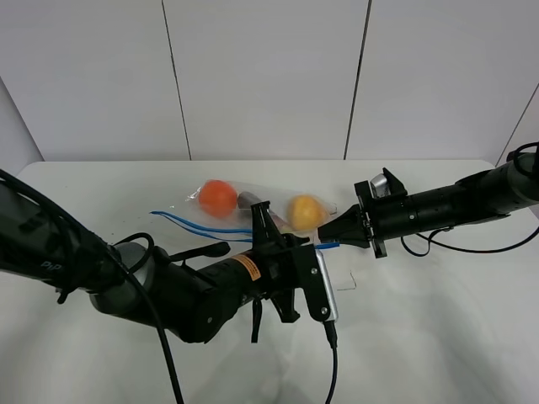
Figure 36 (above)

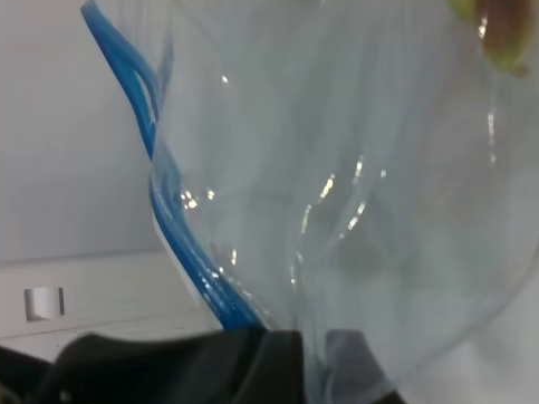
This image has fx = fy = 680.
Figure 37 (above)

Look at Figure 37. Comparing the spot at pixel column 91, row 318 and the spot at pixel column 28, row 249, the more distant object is the spot at pixel column 91, row 318.
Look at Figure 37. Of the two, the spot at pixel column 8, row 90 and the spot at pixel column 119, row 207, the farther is the spot at pixel column 119, row 207.
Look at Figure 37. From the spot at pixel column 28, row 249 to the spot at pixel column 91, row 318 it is 0.260m.
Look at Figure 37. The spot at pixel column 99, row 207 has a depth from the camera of 1.031m.
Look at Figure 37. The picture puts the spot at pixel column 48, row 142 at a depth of 0.923m.
